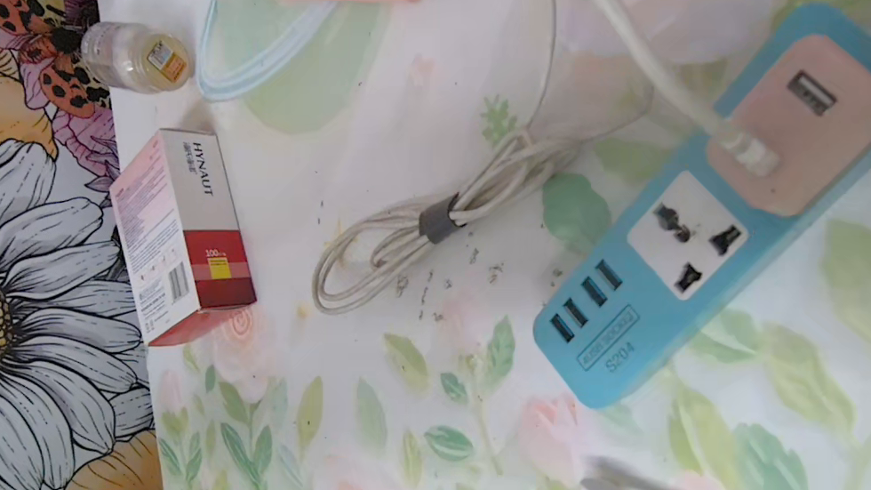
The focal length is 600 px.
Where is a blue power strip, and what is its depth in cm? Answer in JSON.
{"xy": [617, 320], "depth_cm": 25.1}
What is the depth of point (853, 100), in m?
0.185
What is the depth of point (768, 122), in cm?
20.3
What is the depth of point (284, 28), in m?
0.408
